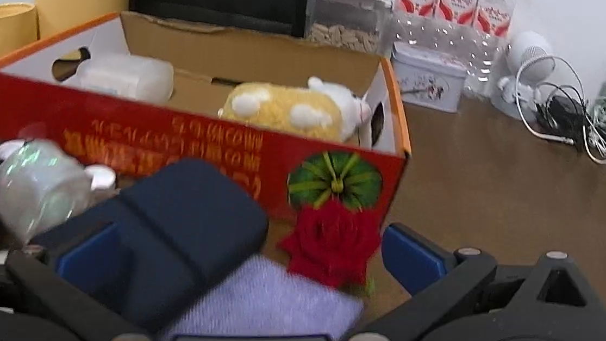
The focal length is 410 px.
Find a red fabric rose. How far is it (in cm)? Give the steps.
Position in the image: (331, 244)
Opposite edges: (315, 280), (343, 204)
Size in pixels = √((343 − 315)² + (280 − 204)²) = 81 px
Actual size ≈ 4.6 cm
Depth = focal length × actual size / size in pixels = 410 × 4.6 / 81 = 23.3 cm
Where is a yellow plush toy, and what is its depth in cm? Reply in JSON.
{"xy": [325, 111], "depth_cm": 30.7}
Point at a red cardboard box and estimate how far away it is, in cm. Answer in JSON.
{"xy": [286, 170], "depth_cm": 24.7}
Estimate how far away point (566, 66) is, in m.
0.506
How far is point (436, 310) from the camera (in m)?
0.063
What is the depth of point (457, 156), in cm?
38.5
